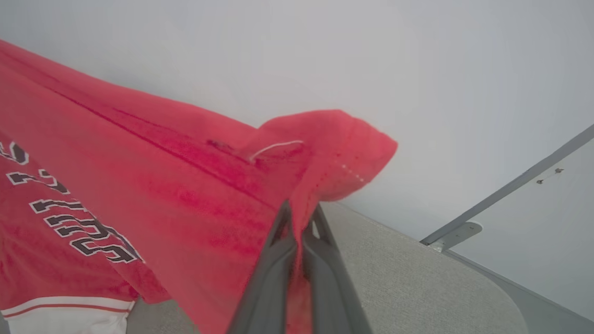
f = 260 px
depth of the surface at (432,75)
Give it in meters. roughly 0.366 m
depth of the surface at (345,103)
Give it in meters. roughly 0.462 m
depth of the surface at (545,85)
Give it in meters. roughly 0.323 m
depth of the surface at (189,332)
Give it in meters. roughly 0.310 m
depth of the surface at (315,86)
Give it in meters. roughly 0.457 m
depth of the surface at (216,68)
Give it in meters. roughly 0.511 m
